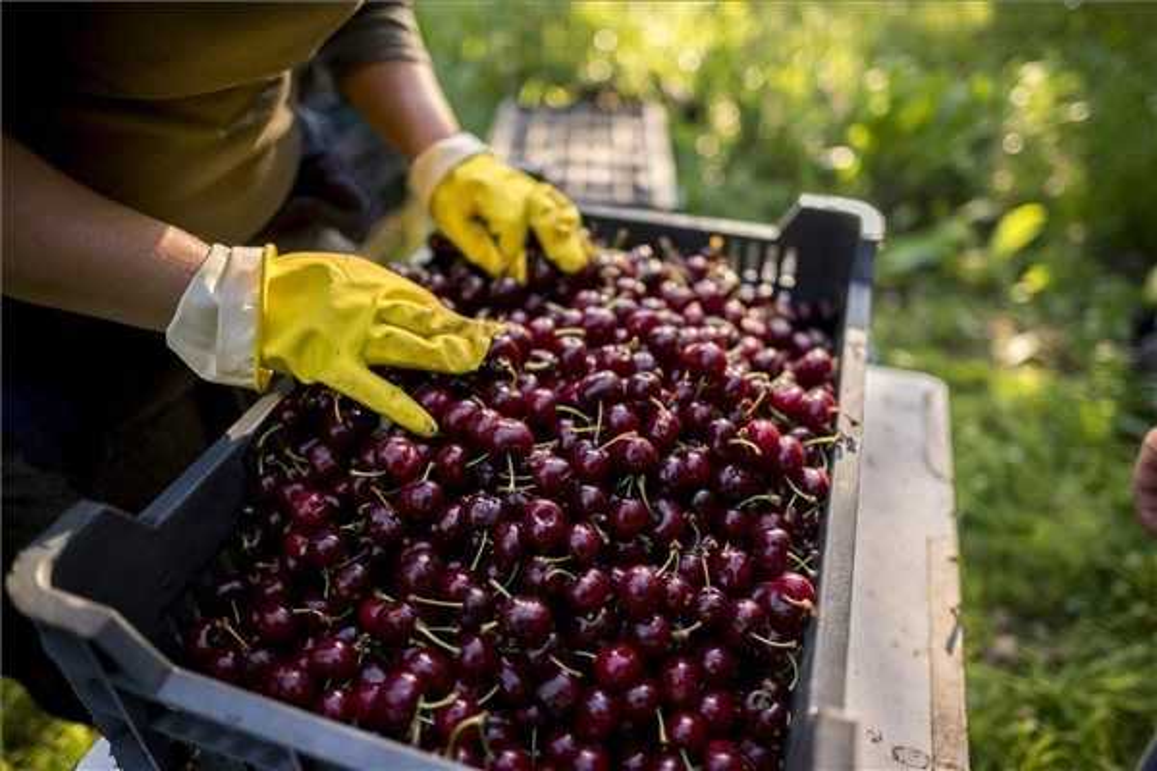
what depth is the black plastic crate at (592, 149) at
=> I'd estimate 2.600 m.
